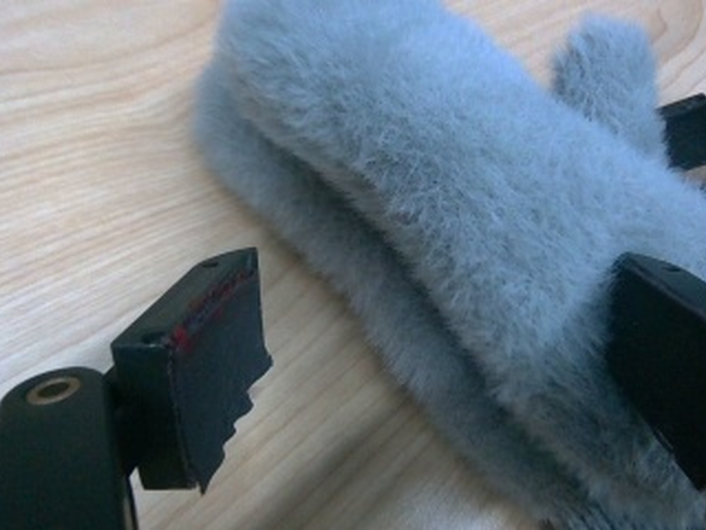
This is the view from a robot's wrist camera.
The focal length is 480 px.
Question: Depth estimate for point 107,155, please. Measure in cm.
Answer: It's roughly 15.2 centimetres from the lens.

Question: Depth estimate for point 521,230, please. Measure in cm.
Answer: It's roughly 9.1 centimetres from the lens.

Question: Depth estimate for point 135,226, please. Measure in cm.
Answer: It's roughly 14.3 centimetres from the lens.

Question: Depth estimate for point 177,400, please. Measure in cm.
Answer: It's roughly 6.8 centimetres from the lens.

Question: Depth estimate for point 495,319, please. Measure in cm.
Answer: It's roughly 9.1 centimetres from the lens.

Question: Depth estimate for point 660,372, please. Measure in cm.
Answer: It's roughly 7.6 centimetres from the lens.

